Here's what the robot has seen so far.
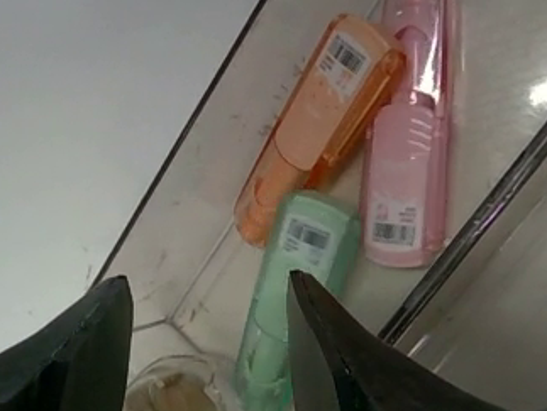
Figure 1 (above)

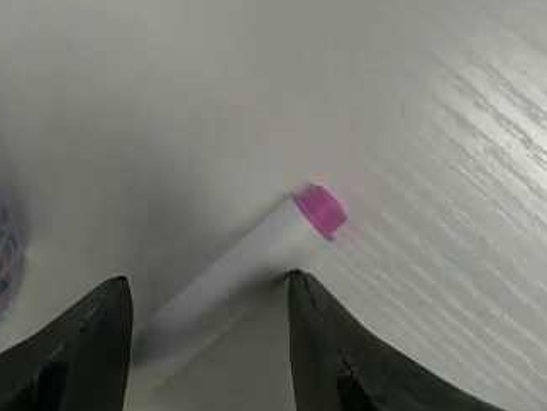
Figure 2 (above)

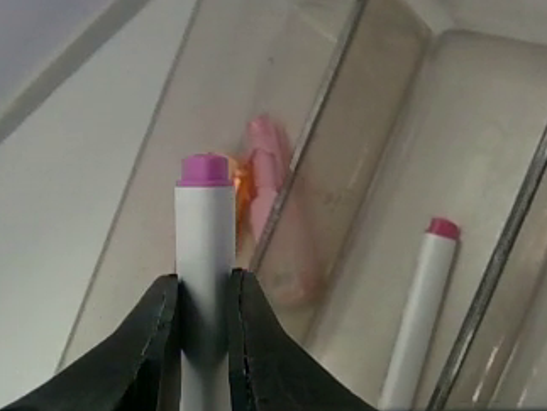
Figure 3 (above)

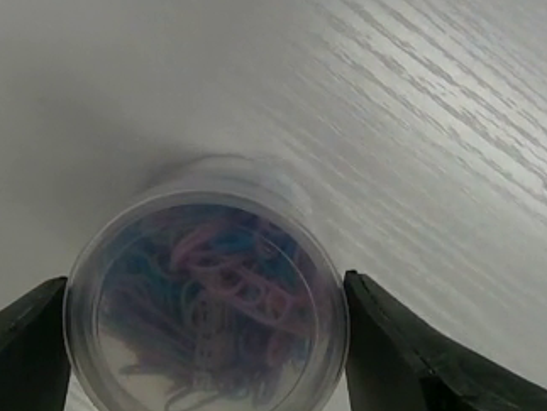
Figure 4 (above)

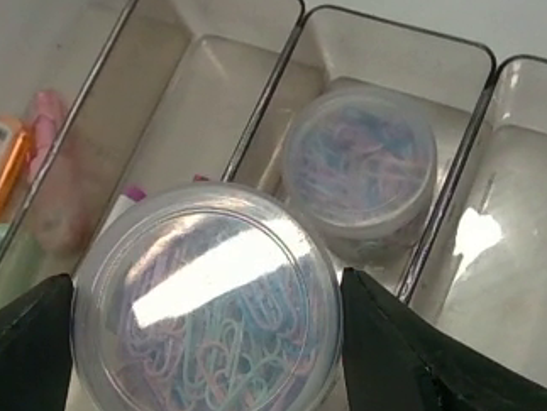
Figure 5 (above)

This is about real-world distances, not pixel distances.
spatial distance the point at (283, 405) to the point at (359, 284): 2.9 centimeters
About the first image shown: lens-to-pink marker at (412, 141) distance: 20.9 centimeters
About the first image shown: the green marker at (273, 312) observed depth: 23.0 centimeters
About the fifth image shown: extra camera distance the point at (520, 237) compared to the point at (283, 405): 15.2 centimeters
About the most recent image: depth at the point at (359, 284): 13.7 centimeters
